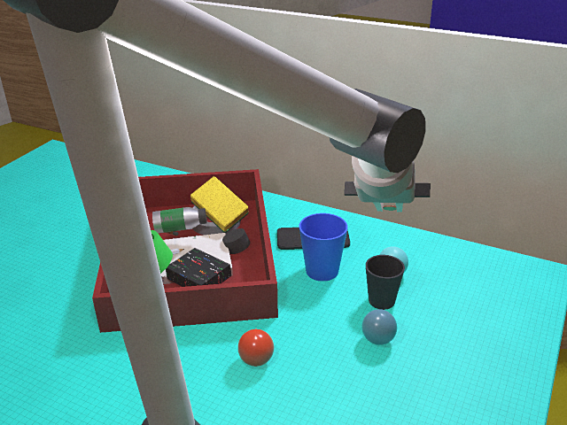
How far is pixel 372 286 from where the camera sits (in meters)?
1.07

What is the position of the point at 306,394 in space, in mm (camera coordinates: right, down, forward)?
(34, 271, 940)

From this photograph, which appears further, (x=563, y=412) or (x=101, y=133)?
(x=563, y=412)

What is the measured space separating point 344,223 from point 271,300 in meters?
0.20

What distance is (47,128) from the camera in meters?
3.60

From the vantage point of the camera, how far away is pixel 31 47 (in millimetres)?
3340

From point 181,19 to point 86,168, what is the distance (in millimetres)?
129

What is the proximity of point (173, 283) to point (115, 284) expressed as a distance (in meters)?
0.64

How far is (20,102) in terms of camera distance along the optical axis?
359.3 centimetres

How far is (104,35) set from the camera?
16.90 inches

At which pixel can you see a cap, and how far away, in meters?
(236, 241), 1.209 meters

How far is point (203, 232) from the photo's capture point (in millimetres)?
1290

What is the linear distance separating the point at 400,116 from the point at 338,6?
535.5cm

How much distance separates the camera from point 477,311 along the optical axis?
3.580 feet

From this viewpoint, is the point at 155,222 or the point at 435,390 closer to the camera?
the point at 435,390

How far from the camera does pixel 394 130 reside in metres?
0.54

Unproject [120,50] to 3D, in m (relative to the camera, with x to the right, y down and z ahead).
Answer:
(-0.451, -0.448, 1.750)

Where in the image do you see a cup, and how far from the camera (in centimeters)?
(380,286), 106.2 centimeters

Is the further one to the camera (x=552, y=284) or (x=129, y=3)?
(x=552, y=284)
